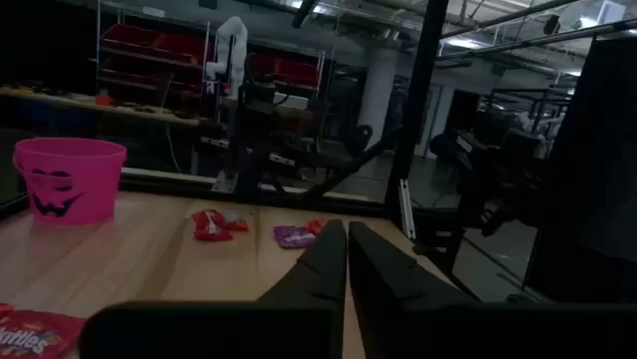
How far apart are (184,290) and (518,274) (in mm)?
2886

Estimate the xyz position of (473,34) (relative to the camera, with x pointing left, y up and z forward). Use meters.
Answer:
(-2.160, 2.094, 4.523)

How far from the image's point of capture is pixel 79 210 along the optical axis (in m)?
0.516

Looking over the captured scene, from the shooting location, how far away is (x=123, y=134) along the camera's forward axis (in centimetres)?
328.4

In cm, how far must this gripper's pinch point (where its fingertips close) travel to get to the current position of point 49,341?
33.7

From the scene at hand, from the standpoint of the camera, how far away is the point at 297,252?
1.841 feet

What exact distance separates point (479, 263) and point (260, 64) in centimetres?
373.2

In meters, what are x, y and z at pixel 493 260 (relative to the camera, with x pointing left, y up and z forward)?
(-1.435, -0.650, 2.663)

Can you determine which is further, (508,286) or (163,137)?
(163,137)

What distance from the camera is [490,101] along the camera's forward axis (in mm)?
4762

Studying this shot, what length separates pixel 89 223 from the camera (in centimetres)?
52.7

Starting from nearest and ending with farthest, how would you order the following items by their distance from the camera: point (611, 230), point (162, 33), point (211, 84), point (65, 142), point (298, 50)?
1. point (65, 142)
2. point (611, 230)
3. point (211, 84)
4. point (162, 33)
5. point (298, 50)

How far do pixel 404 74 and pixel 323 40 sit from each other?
138.2 cm

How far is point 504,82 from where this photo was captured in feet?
15.778

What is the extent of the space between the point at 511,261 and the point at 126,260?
10.297 ft

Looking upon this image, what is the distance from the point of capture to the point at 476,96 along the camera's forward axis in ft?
15.975

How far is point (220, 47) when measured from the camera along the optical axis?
2.622 meters

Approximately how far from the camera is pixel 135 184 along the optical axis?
0.708 m

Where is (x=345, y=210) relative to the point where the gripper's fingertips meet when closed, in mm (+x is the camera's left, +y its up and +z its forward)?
(-52, -51, 693)

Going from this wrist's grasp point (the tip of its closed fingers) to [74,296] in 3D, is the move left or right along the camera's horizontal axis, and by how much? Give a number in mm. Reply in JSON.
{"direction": "left", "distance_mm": 290}

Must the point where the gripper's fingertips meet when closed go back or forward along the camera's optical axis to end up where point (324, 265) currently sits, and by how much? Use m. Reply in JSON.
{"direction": "back", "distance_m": 0.036}

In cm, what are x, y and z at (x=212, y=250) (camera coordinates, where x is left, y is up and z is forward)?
(17.3, -10.9, 51.5)

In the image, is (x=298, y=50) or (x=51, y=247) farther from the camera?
(x=298, y=50)

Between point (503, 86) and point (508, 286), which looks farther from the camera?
point (503, 86)

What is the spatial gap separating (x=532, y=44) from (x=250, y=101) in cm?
484.0

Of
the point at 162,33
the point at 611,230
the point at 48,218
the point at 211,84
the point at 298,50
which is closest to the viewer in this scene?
the point at 48,218

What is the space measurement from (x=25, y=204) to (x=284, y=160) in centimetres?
44.5
